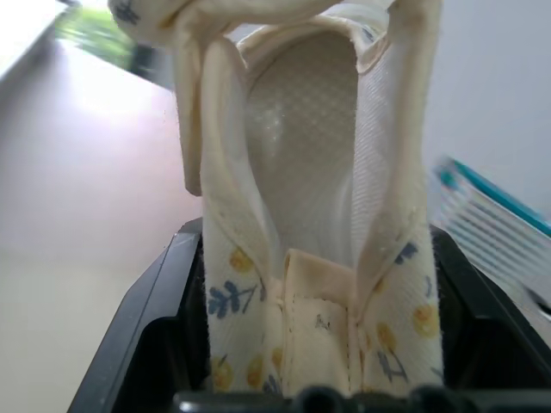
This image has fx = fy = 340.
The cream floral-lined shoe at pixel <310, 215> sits 0.110 metres from the camera.
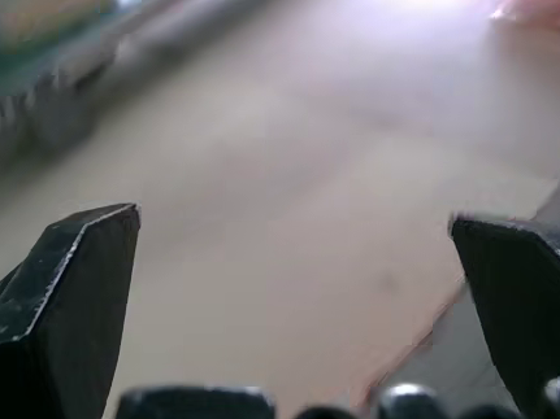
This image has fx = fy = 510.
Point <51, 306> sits 0.061 metres from the camera.
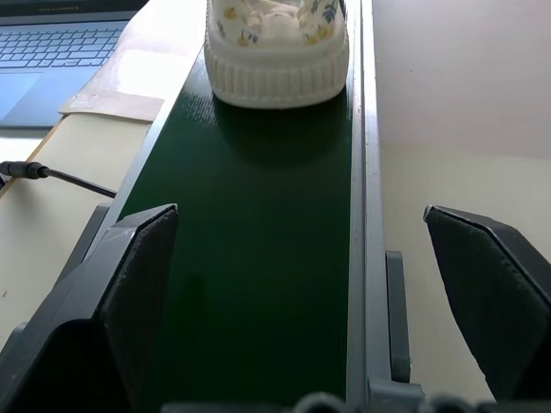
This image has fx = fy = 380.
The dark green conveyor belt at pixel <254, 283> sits 0.109 metres from the camera.
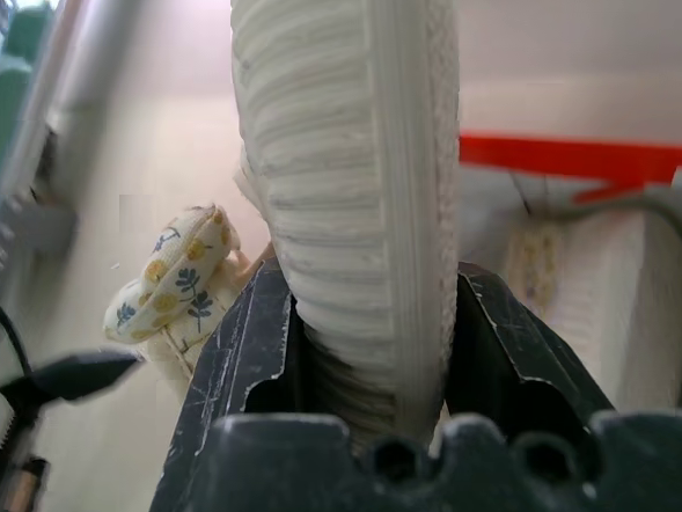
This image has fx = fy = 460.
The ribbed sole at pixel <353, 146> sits 0.055 metres from the camera.
